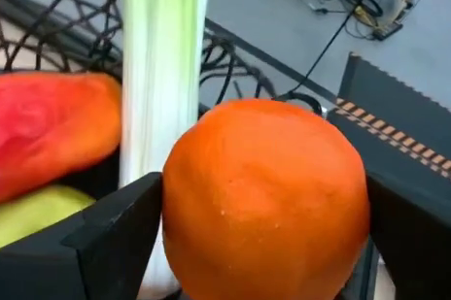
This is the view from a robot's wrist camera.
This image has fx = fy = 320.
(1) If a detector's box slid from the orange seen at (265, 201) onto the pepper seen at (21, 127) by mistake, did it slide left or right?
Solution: left
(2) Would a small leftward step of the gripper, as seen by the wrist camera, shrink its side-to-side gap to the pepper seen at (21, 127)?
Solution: yes
